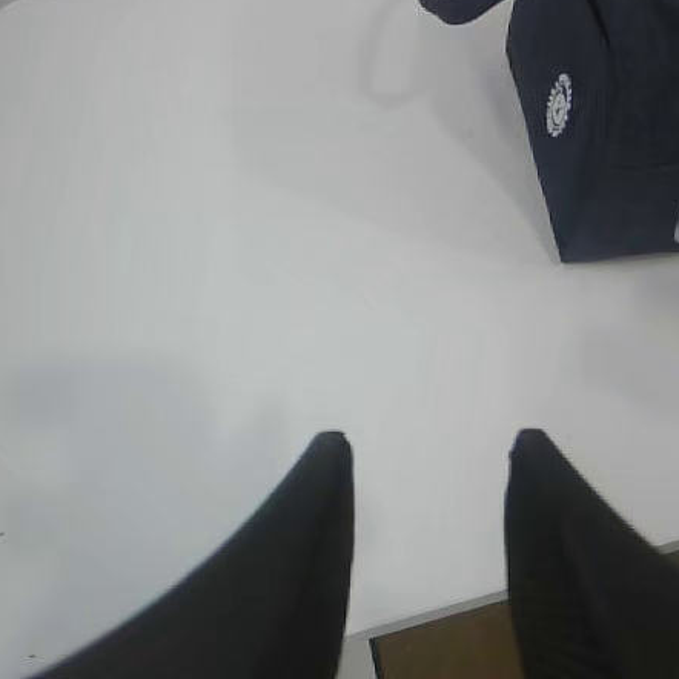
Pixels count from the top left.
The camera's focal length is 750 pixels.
[INFO] tool-frame move to the small white round logo (millimeters): right by 78; up by 24; forward by 335
